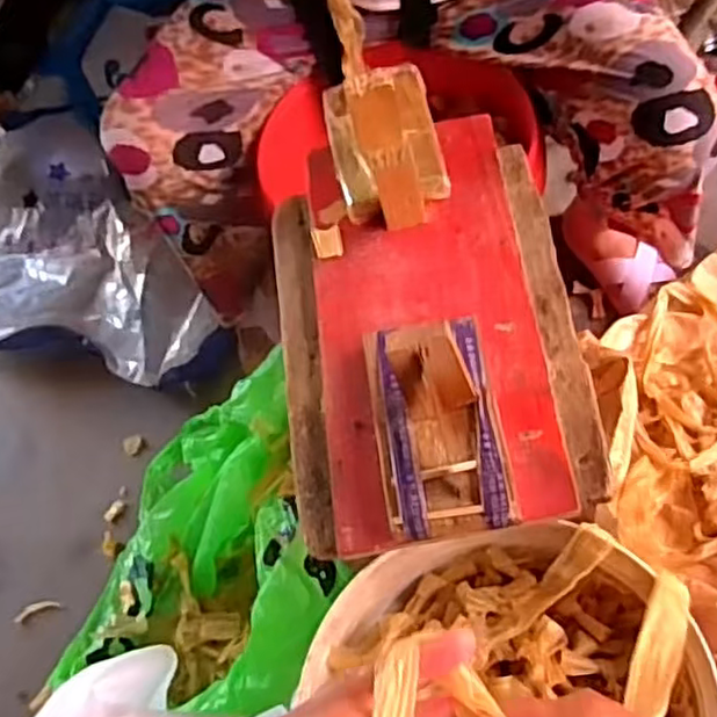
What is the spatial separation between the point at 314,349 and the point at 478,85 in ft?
1.317

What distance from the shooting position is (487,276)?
608 millimetres

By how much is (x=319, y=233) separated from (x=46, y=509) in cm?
64.0

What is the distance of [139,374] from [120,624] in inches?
14.02

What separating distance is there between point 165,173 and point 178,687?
0.571 meters

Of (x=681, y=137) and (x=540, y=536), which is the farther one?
(x=681, y=137)

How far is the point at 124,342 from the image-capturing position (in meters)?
1.125

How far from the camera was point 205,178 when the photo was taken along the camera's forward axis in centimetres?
84.4

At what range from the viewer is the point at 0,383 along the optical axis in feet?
4.005

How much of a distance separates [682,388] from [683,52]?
16.15 inches

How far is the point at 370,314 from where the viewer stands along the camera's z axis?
2.022 feet

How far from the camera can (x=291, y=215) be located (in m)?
0.704

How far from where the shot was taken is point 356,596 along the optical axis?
0.587m

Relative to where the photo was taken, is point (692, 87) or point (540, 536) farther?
point (692, 87)

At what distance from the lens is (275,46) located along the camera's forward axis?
86.0cm

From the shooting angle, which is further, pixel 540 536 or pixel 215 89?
pixel 215 89

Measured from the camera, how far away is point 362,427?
1.872 ft

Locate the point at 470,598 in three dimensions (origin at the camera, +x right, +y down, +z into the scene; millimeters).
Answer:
(91, 193, 590)

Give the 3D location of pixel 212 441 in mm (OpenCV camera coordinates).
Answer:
(-164, 102, 913)

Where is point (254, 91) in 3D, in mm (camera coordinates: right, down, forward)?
(-101, -271, 844)

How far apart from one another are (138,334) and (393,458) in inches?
26.89

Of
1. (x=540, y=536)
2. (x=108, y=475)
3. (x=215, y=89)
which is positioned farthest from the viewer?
(x=108, y=475)

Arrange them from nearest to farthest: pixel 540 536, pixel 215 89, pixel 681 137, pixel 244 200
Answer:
pixel 540 536 → pixel 681 137 → pixel 215 89 → pixel 244 200
